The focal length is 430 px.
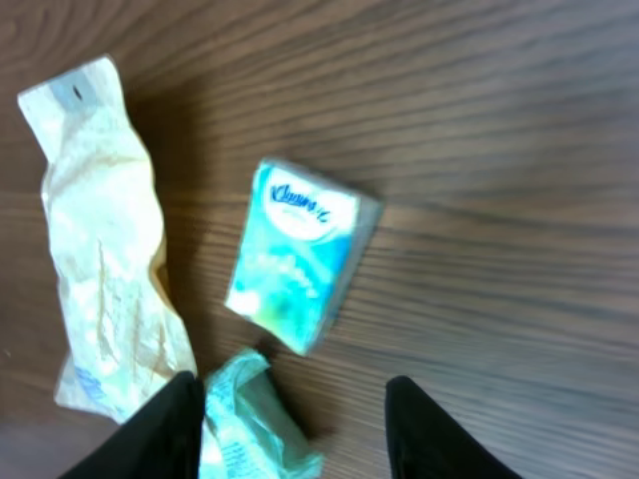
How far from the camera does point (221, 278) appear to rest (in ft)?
0.806

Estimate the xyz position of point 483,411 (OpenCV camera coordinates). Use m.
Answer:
(0.071, 0.075, 0.189)

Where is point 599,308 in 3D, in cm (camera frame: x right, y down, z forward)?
(10.3, 2.5, 16.1)

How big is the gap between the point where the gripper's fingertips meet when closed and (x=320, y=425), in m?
0.153

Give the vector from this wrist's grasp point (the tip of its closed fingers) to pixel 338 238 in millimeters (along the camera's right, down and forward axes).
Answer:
(11, -35, 82)

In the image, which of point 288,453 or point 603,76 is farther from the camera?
point 288,453

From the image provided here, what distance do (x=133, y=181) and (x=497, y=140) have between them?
0.528ft

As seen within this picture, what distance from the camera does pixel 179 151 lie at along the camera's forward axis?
0.243 meters

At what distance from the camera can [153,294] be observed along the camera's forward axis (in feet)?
0.741

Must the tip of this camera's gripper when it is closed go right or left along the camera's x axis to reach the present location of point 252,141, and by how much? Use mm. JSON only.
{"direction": "left", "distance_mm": 31}

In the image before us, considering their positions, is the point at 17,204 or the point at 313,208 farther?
the point at 17,204

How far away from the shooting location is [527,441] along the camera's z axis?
183mm

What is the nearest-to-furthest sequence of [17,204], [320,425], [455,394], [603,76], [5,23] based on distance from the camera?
1. [603,76]
2. [455,394]
3. [320,425]
4. [5,23]
5. [17,204]

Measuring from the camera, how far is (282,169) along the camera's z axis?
186 mm

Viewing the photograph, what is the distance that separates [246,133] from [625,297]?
0.576 feet

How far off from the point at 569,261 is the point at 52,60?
0.322m

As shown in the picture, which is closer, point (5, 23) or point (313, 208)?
point (313, 208)

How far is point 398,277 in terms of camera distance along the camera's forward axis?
0.196 meters

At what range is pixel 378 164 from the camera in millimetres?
190

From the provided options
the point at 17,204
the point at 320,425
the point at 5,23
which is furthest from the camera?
the point at 17,204

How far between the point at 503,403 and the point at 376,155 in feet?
0.391

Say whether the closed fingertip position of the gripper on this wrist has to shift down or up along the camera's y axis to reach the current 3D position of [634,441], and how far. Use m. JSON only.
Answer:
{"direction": "down", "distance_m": 0.041}

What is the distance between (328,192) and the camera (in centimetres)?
17.7

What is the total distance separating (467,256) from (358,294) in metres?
0.054

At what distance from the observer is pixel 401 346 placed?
20.2 cm

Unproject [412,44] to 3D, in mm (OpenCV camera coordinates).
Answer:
(37, -79, 174)

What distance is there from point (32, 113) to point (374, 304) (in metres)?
0.247
